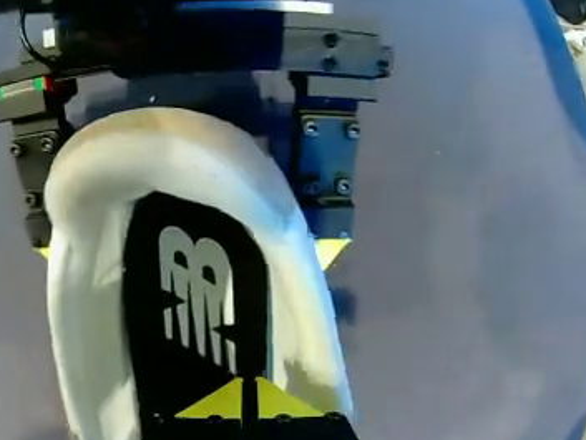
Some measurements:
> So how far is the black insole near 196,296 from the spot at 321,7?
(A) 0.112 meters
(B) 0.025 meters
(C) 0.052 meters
A
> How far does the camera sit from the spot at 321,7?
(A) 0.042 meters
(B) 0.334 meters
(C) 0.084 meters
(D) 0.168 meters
C
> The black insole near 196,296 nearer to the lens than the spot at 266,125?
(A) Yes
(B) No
A
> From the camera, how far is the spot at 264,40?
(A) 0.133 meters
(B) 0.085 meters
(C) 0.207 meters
B
